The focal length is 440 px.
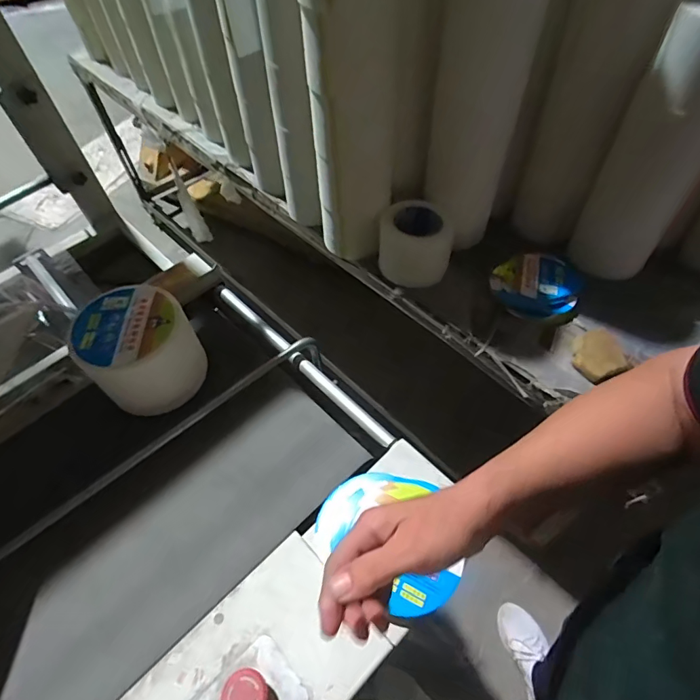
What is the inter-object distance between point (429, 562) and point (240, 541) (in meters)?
0.25

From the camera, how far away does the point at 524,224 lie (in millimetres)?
1038

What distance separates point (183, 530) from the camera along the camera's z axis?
18.30 inches

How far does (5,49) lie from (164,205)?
128.3cm

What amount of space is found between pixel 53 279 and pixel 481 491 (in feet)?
2.73

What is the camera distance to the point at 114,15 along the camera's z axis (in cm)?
111.1

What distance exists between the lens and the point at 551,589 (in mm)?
1065

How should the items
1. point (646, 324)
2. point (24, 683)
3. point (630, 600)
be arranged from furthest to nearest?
1. point (646, 324)
2. point (24, 683)
3. point (630, 600)

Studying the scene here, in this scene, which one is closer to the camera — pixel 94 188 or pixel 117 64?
pixel 94 188

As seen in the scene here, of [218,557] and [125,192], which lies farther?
[125,192]

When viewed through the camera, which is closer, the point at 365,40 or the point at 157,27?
the point at 365,40

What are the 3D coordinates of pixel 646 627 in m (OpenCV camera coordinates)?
(0.176, 0.165, 0.263)

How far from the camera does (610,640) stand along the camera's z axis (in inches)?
12.33

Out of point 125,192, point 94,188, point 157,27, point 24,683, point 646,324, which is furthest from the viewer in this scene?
point 125,192

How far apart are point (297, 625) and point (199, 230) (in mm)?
1365

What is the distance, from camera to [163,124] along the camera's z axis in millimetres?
1187

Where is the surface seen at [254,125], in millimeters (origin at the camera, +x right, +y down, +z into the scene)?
(-188, -444, 875)

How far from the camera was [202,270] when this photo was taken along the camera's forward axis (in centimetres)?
68.0

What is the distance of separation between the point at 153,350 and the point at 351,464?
0.26 metres

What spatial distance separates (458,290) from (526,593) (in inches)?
30.45

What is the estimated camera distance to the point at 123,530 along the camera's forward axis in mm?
471

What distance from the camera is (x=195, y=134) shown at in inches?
44.17

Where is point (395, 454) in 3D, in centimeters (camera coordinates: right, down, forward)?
(5.1, 11.7, 49.9)
